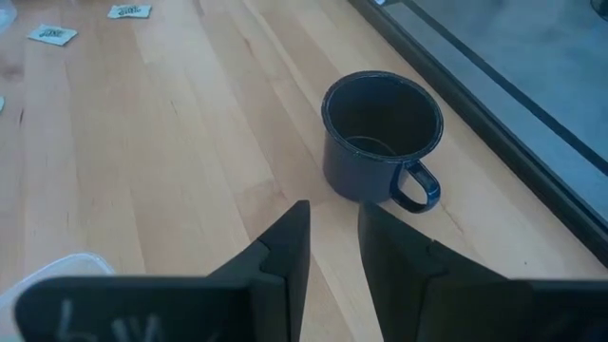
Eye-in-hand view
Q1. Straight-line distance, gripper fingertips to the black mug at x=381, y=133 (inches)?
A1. 9.6 in

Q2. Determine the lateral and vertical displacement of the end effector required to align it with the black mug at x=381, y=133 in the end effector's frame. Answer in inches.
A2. right: 2.8 in, then down: 0.9 in

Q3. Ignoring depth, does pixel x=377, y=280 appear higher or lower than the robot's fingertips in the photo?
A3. lower

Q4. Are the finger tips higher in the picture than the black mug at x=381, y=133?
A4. no

